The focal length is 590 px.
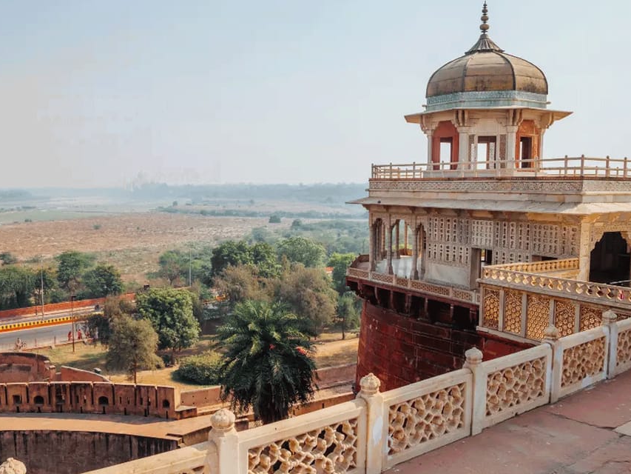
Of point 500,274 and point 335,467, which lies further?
point 500,274

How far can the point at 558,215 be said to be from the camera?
13.9 meters

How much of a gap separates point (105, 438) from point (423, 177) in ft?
53.2

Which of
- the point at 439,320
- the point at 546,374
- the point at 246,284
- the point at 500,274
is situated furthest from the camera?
the point at 246,284

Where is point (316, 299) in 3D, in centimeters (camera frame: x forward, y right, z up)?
(4585, 11, -486)

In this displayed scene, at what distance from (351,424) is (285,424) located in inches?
28.5

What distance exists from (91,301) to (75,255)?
11.8 meters

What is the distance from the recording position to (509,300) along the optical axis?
1265 centimetres

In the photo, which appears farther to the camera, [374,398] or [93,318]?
[93,318]

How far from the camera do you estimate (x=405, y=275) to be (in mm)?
18957

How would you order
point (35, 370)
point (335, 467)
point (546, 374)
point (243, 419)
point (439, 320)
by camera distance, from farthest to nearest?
1. point (35, 370)
2. point (243, 419)
3. point (439, 320)
4. point (546, 374)
5. point (335, 467)

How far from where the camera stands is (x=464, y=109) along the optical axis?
61.3 feet

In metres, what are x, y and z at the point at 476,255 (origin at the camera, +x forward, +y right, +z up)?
(16.40, 4.46, -0.50)

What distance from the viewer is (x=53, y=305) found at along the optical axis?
51.2 meters

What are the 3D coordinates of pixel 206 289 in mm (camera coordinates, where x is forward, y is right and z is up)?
(55101, -10169, -4880)

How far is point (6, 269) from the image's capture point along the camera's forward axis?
174ft

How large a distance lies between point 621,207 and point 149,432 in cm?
1948

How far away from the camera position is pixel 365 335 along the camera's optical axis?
68.3ft

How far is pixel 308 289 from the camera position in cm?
4637

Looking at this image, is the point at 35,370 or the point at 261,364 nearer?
the point at 261,364

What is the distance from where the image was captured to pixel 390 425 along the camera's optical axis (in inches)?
226

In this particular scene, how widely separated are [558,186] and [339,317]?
35.4 meters

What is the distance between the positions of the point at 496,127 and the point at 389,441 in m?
15.3
